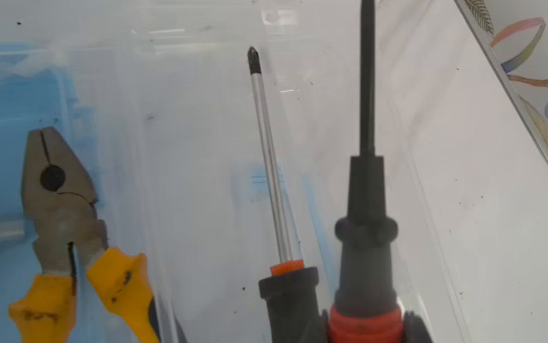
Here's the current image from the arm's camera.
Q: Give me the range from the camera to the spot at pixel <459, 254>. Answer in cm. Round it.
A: 32 centimetres
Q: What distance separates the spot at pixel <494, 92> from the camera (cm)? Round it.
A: 38 centimetres
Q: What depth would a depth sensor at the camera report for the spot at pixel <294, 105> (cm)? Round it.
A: 32 centimetres
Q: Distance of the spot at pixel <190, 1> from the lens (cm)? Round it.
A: 32 centimetres
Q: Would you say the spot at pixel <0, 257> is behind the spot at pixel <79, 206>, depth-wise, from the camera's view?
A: yes
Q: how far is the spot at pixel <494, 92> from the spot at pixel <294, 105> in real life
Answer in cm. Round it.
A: 24 centimetres
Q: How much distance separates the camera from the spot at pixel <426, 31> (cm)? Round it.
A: 37 centimetres
